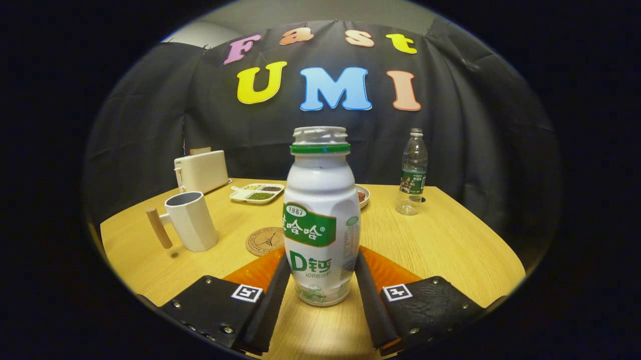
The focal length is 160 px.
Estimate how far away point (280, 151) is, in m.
0.86
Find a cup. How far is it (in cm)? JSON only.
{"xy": [188, 211], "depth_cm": 20.5}
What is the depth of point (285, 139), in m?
0.84
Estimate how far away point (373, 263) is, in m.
0.11
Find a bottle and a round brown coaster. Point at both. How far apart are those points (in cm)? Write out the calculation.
Bottle: at (321, 209), depth ≈ 9.1 cm
Round brown coaster: at (266, 240), depth ≈ 28.4 cm
Difference in the image plane ≈ 15.2 cm
Depth difference = 28.4 - 9.1 = 19.3 cm
Straight-line distance = sqrt(difference in the image plane^2 + depth difference^2) = sqrt(15.2^2 + 19.3^2) = 24.6 cm
